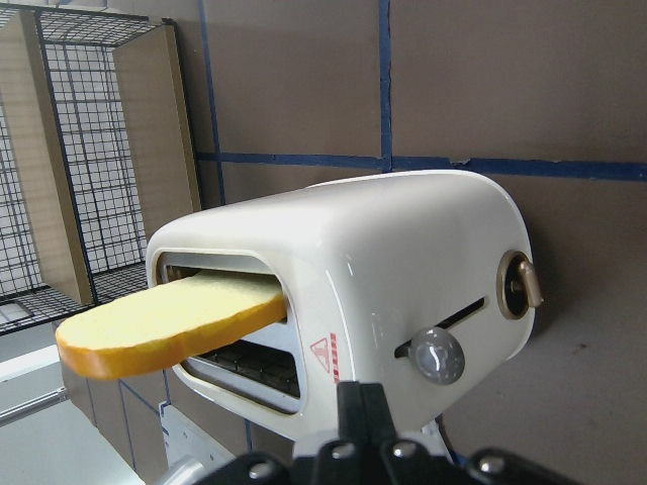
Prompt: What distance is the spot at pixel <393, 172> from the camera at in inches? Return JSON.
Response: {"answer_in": 14.4}

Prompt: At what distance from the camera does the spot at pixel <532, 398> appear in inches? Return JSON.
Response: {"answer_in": 12.8}

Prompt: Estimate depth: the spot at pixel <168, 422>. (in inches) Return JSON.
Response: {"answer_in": 32.1}

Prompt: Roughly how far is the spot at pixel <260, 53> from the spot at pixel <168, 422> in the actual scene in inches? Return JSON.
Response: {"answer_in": 25.7}

